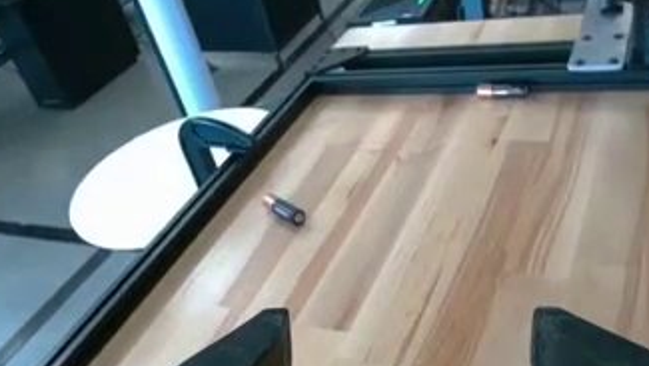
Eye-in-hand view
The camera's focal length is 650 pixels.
Please give distance of the spot at (210, 279) from the spot at (28, 105). In meters, please. Number only. 3.70
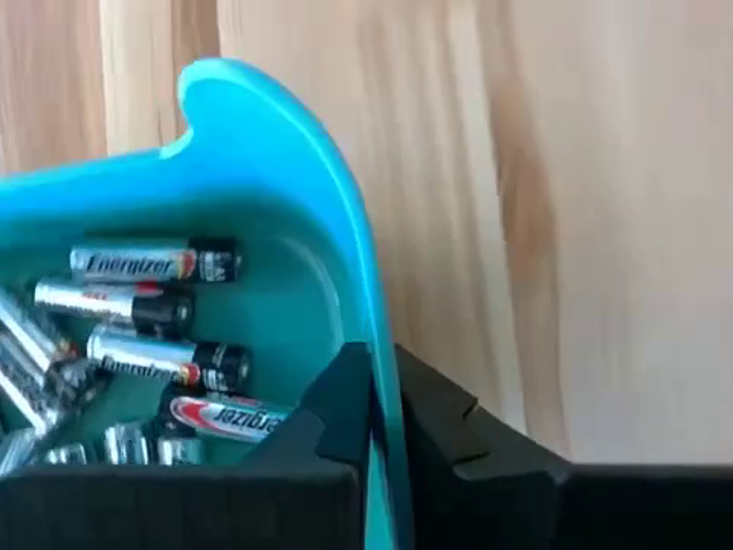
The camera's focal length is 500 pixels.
Please give distance of the spot at (67, 382) from the spot at (489, 352). In meters, please. Number only. 0.13
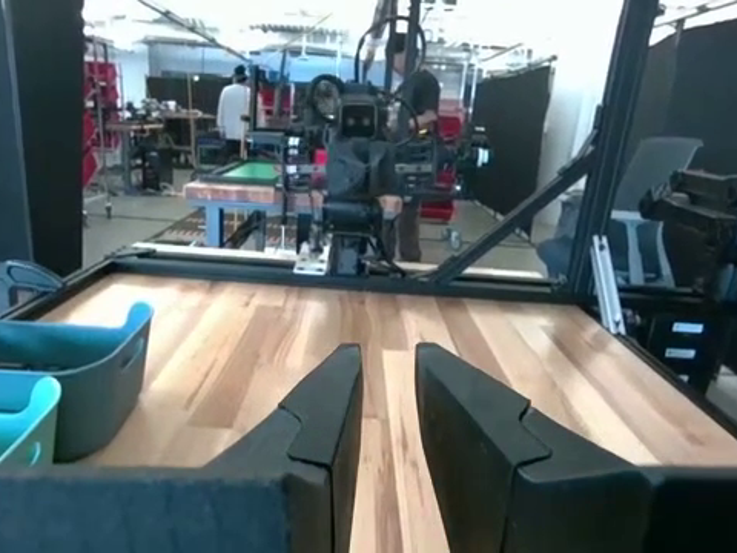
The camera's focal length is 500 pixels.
Please give distance of the spot at (651, 232) from the spot at (43, 195). In meters, please. Number only. 3.26
